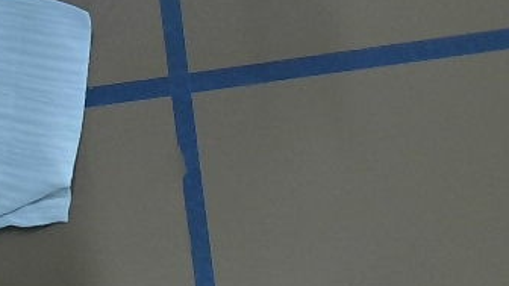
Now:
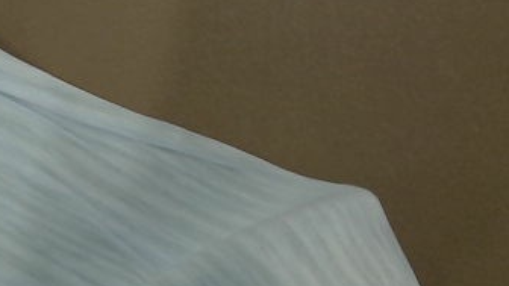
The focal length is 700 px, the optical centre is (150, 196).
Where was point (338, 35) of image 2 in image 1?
out of view
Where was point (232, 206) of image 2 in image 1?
out of view
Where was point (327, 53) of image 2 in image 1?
out of view
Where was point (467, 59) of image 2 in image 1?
out of view
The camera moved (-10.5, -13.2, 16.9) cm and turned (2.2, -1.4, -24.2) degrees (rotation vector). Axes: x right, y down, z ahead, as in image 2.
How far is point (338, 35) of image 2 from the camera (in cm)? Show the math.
In image 1: out of view, so can't triangulate
Depth by eye ≈ 18.8 cm
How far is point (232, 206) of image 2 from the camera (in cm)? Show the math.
In image 1: out of view, so can't triangulate
Depth by eye ≈ 18.8 cm
